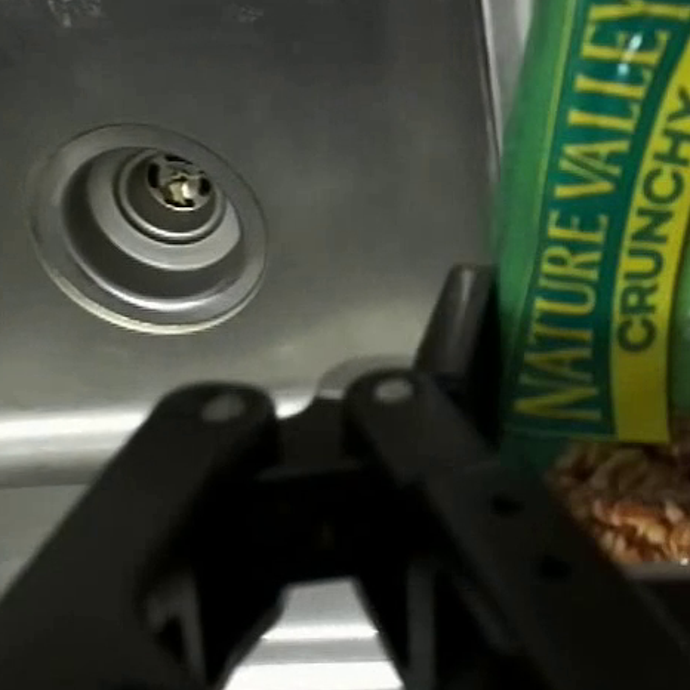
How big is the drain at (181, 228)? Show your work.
Actual span ~ 11.4 cm
Opposite edges: (31, 228), (264, 228)
Apparent span = 264 - 31 = 233 px
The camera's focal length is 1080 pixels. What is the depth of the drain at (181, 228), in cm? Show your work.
Distance = focal length * actual span / apparent span = 1080 * 11.4 / 233 = 52.8 cm
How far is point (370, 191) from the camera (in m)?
0.493
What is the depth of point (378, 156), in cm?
48.2
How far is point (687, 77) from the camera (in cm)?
12.5
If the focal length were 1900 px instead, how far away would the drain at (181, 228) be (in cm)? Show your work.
Distance = focal length * actual span / apparent span = 1900 * 11.4 / 233 = 93.0 cm
